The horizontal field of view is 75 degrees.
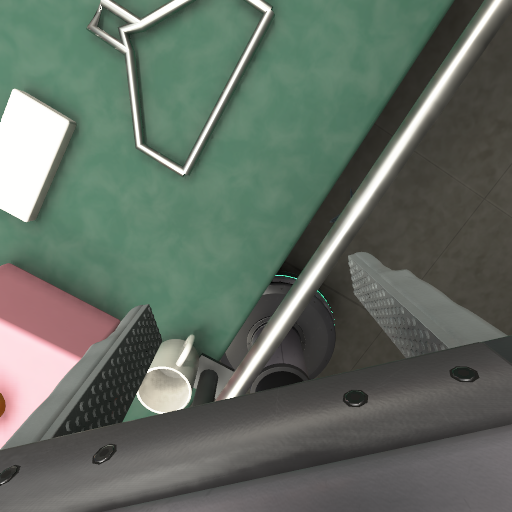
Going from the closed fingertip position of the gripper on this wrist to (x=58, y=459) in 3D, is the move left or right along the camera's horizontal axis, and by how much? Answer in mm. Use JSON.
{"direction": "left", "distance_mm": 38}

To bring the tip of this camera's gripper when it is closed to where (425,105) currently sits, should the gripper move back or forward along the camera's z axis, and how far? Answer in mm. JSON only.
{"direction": "forward", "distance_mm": 154}

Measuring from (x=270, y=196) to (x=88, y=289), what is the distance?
36.2 centimetres

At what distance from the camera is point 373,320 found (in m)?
1.398

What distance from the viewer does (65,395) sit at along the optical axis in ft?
0.364

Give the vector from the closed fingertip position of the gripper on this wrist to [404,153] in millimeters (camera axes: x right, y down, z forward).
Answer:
(157, -131, 164)

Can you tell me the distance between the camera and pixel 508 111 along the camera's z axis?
118.4 cm

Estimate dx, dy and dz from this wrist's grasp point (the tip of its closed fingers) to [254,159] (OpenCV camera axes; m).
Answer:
(0.000, -0.179, 0.352)

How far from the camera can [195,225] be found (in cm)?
56.5

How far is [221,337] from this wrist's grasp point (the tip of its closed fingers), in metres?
0.459

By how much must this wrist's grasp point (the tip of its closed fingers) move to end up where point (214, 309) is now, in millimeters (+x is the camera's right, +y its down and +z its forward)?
(-73, 73, 421)

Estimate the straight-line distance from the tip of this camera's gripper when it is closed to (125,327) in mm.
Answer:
66

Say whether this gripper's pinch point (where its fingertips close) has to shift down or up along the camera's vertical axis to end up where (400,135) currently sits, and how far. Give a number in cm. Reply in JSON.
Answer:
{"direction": "up", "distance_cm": 15.0}

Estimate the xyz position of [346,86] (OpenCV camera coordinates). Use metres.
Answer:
(0.138, -0.258, 0.508)

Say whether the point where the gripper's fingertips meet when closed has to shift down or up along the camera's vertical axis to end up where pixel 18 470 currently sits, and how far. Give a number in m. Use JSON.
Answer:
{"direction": "down", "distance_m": 0.019}

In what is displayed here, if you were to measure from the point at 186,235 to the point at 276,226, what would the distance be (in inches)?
6.07

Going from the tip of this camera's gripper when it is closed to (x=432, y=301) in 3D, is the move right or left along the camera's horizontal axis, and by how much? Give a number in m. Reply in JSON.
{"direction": "right", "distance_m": 0.061}

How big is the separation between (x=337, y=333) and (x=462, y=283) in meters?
0.542

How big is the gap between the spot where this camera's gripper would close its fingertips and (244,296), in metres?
0.418

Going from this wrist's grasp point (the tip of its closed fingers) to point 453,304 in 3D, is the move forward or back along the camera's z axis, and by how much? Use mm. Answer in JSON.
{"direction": "back", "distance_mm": 78}
